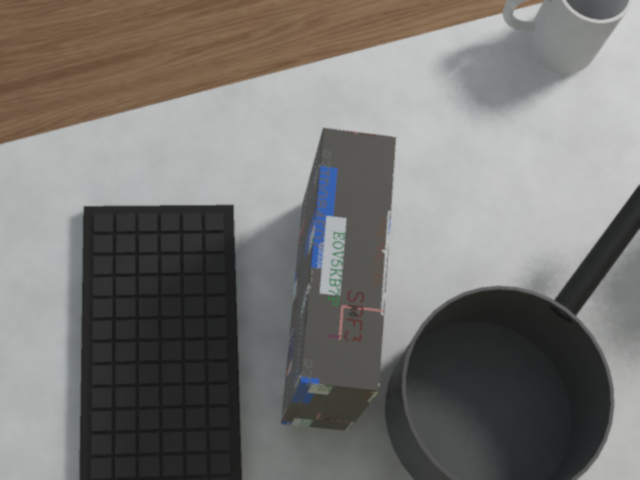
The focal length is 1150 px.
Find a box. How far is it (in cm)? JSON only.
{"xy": [340, 281], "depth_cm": 84.4}
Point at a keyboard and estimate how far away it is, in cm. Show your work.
Location: (159, 344)
Opposite edges: (81, 342), (237, 342)
Size in the image = 237 - 81 = 156 px
Physical size ≈ 12.9 cm
Distance from the camera = focal length × physical size / size in the image = 1150 × 12.9 / 156 = 95.1 cm
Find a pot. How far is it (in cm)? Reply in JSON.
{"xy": [509, 379], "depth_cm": 100.0}
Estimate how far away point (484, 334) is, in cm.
101.0
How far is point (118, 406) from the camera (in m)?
0.941
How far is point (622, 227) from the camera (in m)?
0.942
